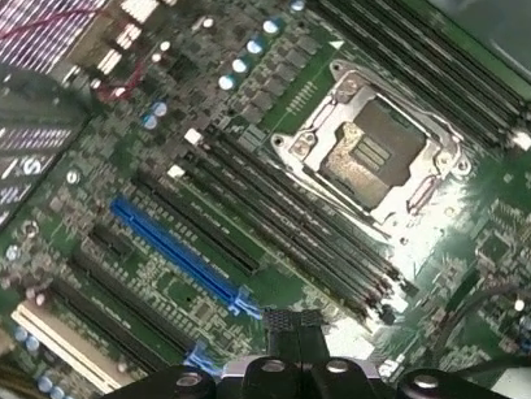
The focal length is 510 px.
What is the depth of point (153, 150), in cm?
30.4
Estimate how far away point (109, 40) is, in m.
0.288
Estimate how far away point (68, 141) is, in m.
0.298
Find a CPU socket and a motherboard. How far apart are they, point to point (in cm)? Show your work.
CPU socket: at (371, 152), depth ≈ 30.0 cm
Motherboard: at (300, 142), depth ≈ 29.7 cm
Offset in the image plane ≈ 4.2 cm
Depth offset = 30.0 - 29.7 = 0.3 cm
Straight-line distance = √(offset in the image plane² + depth offset²) = √(4.2² + 0.3²) = 4.2 cm
